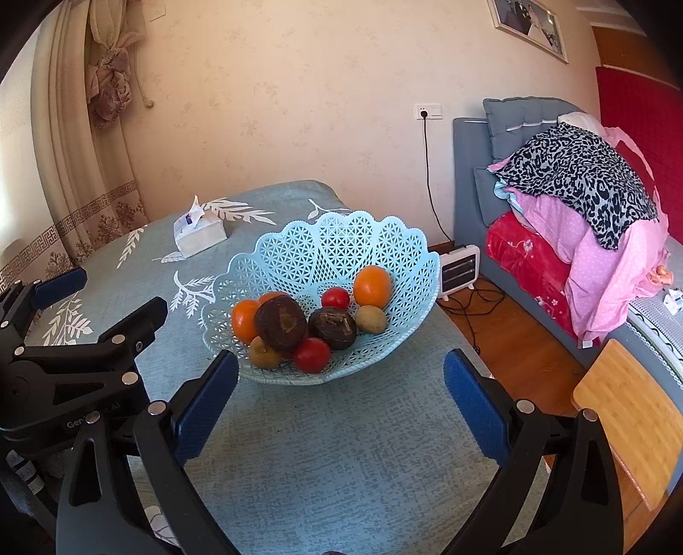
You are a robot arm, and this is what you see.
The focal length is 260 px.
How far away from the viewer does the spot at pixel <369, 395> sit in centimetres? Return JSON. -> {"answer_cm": 18.0}
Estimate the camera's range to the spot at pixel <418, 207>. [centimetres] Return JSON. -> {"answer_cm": 143.9}
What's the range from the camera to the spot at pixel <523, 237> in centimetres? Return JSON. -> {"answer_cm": 102.4}
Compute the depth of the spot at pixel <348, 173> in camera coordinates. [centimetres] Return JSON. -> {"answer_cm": 124.2}
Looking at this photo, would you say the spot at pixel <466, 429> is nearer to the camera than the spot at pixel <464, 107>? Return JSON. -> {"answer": true}
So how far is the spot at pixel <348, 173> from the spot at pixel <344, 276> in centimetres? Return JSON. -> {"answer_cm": 108.4}
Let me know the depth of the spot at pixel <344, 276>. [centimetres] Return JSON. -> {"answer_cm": 29.9}
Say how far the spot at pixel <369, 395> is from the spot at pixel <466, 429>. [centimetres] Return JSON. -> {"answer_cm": 7.5}
